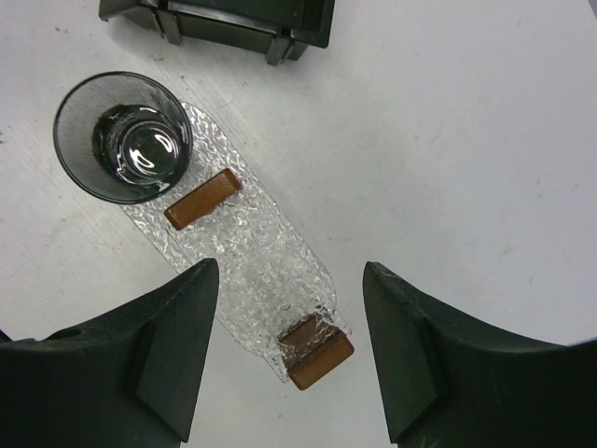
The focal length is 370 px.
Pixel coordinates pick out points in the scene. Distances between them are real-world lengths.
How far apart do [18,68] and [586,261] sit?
652 millimetres

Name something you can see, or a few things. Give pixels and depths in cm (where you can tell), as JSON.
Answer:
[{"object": "clear glass", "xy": [124, 139]}, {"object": "tray", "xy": [256, 247], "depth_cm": 36.8}]

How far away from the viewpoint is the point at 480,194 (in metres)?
0.419

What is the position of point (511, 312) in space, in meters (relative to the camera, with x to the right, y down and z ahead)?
(0.265, 0.110, 0.449)

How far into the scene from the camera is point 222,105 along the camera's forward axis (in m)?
0.347

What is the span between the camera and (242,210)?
0.361 meters

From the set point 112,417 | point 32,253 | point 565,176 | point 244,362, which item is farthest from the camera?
point 565,176

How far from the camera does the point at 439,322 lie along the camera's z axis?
83mm

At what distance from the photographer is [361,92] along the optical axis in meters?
0.374

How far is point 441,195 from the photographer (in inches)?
16.08

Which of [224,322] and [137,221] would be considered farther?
[224,322]

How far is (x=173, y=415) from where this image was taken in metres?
0.096

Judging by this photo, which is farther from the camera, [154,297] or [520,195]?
[520,195]

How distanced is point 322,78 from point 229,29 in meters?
0.107

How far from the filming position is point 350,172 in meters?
0.382

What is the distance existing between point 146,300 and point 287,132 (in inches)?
11.37

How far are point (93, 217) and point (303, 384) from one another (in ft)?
0.787

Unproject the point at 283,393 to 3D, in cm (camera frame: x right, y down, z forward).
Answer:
(-1.5, 18.4, 39.5)
